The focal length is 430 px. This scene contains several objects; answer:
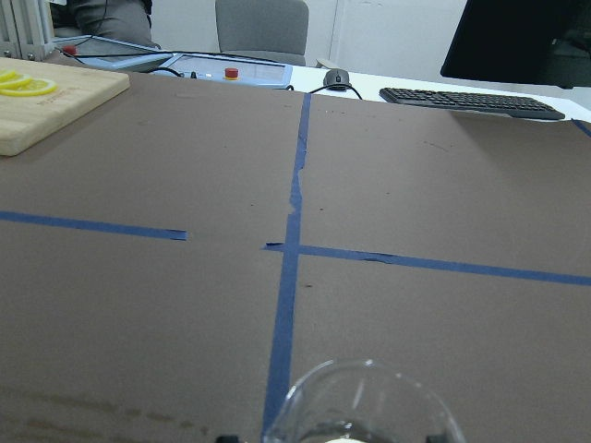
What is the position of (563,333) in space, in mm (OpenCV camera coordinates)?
(154, 66, 246)

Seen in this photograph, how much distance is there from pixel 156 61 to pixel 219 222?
2.794 ft

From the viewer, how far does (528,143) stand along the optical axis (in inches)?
21.51

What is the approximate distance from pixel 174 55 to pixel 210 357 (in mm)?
1016

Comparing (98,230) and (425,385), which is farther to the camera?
(98,230)

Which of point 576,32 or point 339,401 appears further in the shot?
point 576,32

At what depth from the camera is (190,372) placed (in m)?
0.195

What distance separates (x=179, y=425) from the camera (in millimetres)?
172

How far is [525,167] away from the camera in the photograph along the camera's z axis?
18.55 inches

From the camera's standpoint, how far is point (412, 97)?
1.013 m

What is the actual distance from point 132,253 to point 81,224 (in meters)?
0.049

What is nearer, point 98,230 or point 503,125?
point 98,230

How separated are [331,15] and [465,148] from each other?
207.8 cm

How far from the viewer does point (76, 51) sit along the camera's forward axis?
0.947m

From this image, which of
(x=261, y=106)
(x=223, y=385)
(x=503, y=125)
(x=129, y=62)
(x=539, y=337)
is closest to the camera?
(x=223, y=385)

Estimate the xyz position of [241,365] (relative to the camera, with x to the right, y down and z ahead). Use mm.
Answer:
(-26, 68, 202)

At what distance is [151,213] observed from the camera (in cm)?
30.6

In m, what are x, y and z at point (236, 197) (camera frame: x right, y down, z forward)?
(-0.048, -0.018, 0.340)

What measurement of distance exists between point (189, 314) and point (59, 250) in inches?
3.87

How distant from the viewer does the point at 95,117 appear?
1.482 feet

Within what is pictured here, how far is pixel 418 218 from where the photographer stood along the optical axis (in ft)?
1.130

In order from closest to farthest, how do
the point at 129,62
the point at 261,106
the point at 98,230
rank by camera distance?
1. the point at 98,230
2. the point at 261,106
3. the point at 129,62

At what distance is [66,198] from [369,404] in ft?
0.827
